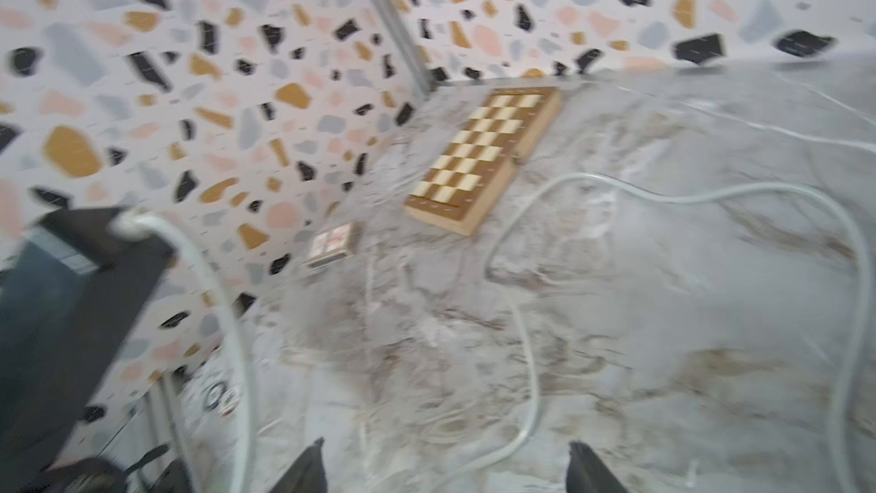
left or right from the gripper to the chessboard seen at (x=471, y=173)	right
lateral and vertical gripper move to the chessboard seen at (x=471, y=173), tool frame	right: 1.1 inches, down: 2.2 inches
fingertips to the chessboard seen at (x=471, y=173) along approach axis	17.0 inches
